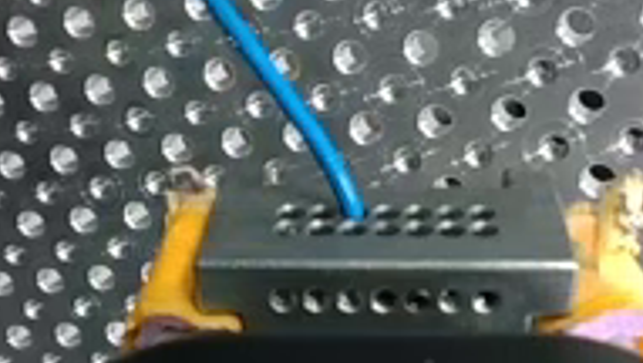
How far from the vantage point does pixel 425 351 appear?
0.281 feet

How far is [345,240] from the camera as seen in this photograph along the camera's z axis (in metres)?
0.118

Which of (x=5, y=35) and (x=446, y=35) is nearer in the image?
(x=446, y=35)

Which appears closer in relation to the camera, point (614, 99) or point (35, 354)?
point (614, 99)

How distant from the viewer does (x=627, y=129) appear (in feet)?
0.814

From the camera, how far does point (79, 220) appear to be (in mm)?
325

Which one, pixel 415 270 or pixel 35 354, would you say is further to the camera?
pixel 35 354

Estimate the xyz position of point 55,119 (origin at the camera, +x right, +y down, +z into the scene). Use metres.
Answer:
(-0.080, -0.019, 0.311)

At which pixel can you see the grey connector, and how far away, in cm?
[378,240], 11.7 cm

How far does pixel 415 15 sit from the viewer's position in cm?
25.8

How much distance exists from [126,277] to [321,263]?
8.70 inches

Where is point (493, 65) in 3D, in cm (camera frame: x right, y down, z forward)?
(4.4, -3.0, 25.5)

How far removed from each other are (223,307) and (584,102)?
0.517 ft

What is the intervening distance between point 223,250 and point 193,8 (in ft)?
0.578

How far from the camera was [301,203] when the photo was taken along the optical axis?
126 millimetres

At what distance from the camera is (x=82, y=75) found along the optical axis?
302mm

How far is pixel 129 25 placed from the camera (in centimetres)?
29.0

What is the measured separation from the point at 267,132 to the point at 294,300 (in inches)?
6.76
